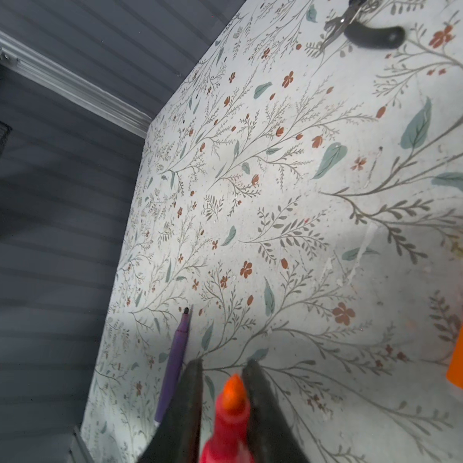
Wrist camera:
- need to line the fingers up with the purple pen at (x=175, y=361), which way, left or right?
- Left.
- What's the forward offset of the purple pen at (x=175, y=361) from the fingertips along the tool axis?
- Approx. 142 mm.
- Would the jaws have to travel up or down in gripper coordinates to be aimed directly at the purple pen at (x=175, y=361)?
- Down.
